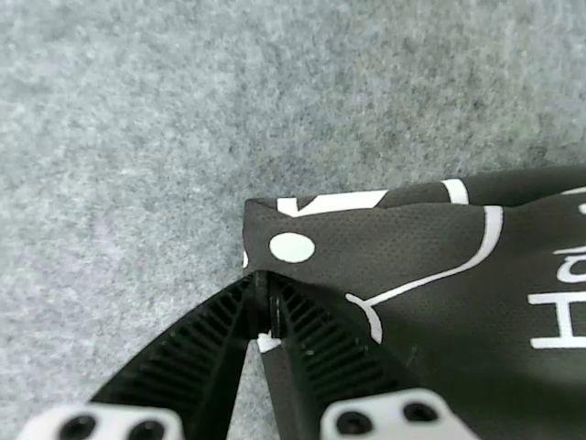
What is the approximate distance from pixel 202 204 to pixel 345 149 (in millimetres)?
42

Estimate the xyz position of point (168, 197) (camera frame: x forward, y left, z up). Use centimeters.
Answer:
(11.3, 3.0, 0.5)

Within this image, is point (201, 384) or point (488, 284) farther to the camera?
point (488, 284)

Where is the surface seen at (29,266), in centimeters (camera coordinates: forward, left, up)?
(11.5, 7.0, -1.4)

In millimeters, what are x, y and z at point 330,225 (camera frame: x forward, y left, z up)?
(116, -14, -3)

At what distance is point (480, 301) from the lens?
128mm

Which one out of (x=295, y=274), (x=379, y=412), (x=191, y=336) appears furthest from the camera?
(x=295, y=274)

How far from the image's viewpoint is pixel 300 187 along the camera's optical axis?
11.4 cm

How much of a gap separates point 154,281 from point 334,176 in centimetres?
5.8

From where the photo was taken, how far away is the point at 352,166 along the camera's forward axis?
114 mm

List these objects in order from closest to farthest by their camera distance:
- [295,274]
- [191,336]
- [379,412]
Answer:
[379,412]
[191,336]
[295,274]

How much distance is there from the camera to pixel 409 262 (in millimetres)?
125

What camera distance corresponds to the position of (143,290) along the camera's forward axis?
118 mm

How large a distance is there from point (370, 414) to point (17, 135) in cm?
10.7

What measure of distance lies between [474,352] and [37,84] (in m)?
0.15

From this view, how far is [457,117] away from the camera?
112 mm

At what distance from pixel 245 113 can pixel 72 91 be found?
0.04 metres

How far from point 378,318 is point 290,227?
43 mm

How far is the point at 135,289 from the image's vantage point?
0.12 metres

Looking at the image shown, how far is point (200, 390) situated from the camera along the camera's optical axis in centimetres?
8.4

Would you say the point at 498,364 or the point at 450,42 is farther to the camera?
the point at 498,364

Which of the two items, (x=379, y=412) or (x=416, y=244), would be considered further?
(x=416, y=244)

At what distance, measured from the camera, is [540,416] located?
132mm
